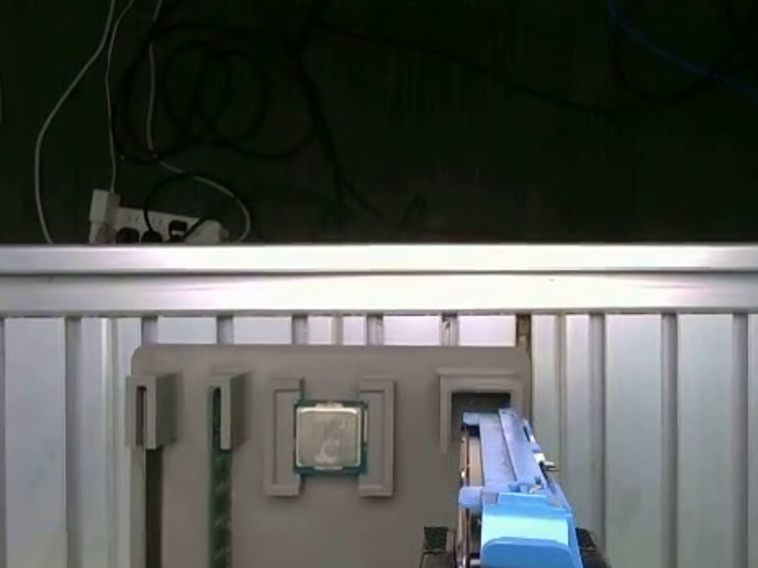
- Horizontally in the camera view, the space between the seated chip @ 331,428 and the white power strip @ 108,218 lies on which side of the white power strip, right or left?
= right
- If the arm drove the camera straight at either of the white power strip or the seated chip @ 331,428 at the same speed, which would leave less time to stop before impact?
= the seated chip
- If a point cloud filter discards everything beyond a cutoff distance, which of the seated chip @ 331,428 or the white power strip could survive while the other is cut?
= the seated chip
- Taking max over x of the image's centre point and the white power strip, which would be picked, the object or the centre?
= the centre
